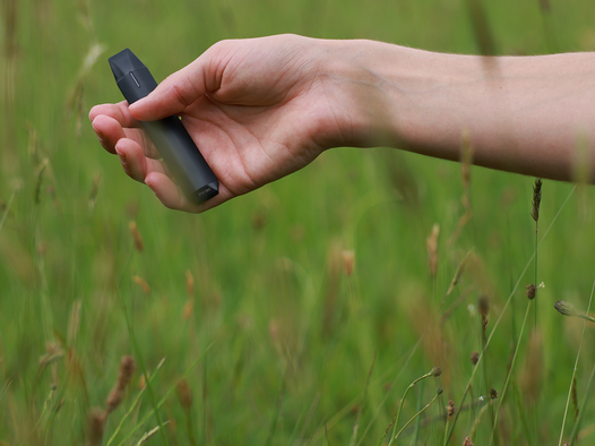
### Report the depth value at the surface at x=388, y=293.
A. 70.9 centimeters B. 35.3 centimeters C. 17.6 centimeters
A

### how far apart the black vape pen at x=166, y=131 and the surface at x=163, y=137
0.4 centimeters

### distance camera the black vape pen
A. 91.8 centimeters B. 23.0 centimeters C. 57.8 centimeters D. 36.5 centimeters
C

